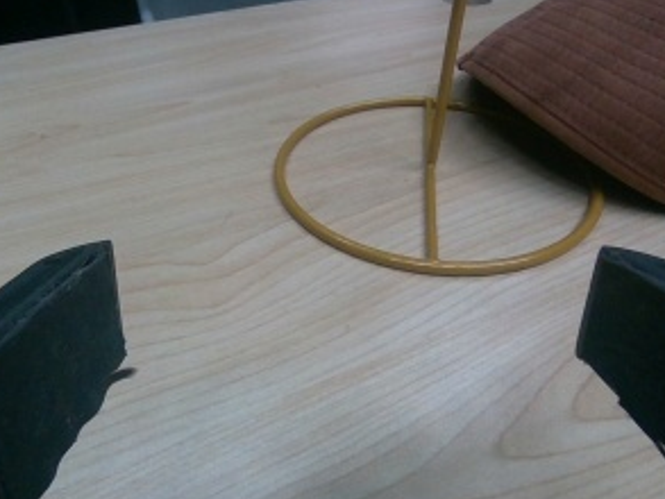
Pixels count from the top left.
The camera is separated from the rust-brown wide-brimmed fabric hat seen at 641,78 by 23.1 cm.
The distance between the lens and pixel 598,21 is 25.2 cm.
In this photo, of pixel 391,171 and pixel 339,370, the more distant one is pixel 391,171.
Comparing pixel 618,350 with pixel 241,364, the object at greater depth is pixel 241,364.
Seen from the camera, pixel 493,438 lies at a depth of 14.8 cm.
